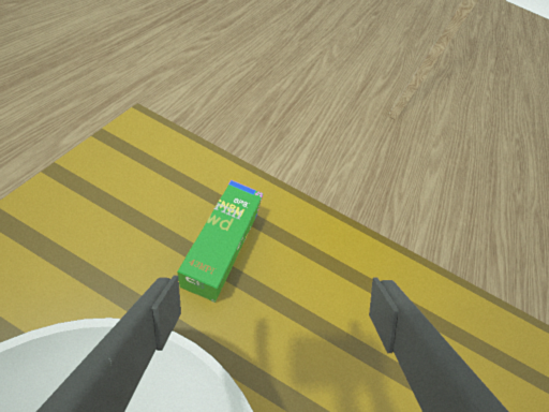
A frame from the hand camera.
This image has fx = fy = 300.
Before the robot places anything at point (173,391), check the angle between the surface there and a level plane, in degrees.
55 degrees
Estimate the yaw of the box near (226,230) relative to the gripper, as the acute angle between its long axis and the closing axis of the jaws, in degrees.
71 degrees
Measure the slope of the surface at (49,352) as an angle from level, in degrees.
70 degrees
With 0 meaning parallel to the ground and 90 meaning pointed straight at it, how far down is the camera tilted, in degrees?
55 degrees
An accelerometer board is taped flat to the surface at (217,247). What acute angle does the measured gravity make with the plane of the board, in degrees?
90 degrees
